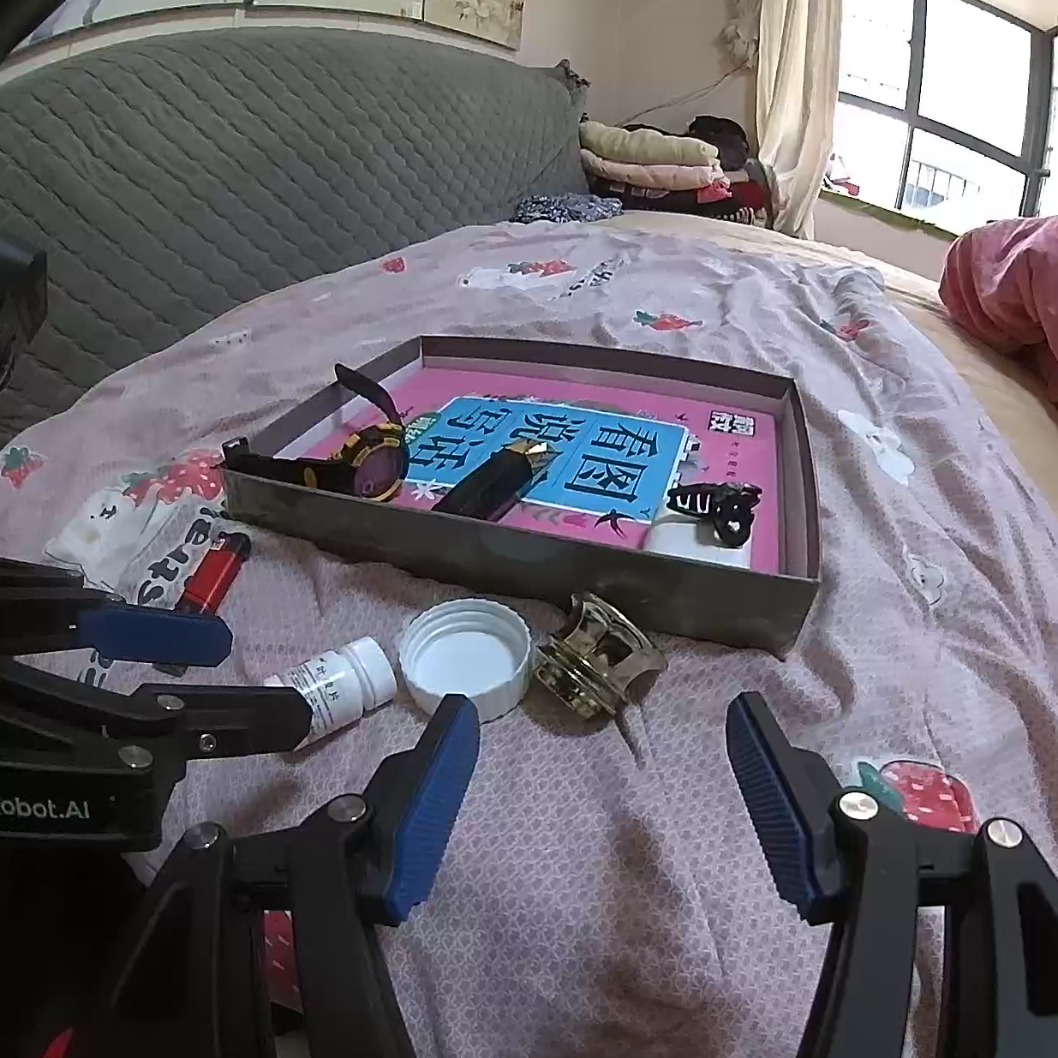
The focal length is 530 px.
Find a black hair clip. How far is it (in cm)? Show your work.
Location: (723, 504)
Edge pixels: (666, 496), (753, 519)
Size in pixels = √((753 − 666)² + (519 − 496)²) = 90 px
Real size ≈ 3.7 cm
Depth = focal length × real size / size in pixels = 530 × 3.7 / 90 = 21.8 cm
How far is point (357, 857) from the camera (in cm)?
6.7
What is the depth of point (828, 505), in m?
0.271
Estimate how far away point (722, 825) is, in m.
0.153
